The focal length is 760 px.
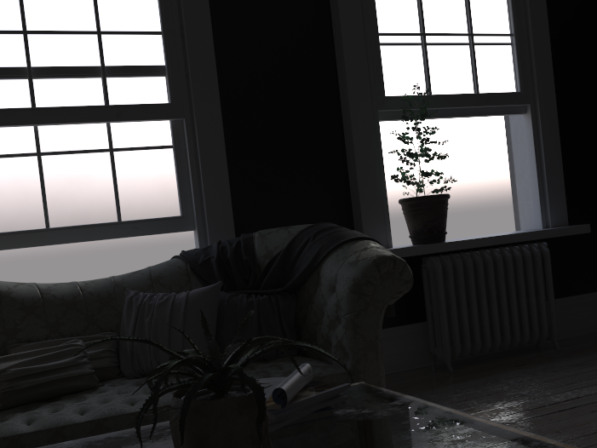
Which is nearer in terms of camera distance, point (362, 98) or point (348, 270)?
point (348, 270)

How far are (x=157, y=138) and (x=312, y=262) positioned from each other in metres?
1.55

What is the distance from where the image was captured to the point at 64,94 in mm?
4649

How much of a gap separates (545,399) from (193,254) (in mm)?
2171

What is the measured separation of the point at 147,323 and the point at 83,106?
1.55m

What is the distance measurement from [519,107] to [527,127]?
6.8 inches

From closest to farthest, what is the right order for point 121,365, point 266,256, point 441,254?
point 121,365 → point 266,256 → point 441,254

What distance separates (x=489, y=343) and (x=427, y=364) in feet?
1.61

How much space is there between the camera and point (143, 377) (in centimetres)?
379

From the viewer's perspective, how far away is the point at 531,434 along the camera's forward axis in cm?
172

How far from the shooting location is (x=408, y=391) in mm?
4807

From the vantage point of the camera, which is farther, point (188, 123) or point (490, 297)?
point (490, 297)

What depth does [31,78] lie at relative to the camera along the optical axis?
4.58 m

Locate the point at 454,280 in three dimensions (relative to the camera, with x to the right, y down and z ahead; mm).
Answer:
(1121, 407, 5385)

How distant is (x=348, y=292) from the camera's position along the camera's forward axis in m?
3.60

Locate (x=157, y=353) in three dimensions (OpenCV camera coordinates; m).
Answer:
(-0.71, 0.66, 3.81)

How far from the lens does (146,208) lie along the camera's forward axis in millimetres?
4853

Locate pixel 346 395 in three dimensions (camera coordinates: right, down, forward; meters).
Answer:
(0.15, 0.54, 2.36)

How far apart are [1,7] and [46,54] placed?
36 cm

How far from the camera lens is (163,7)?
488 cm

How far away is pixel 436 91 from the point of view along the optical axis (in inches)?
222

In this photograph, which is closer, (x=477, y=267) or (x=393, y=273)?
(x=393, y=273)

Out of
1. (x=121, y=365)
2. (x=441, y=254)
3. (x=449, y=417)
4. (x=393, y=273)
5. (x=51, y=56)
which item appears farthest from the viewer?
(x=441, y=254)
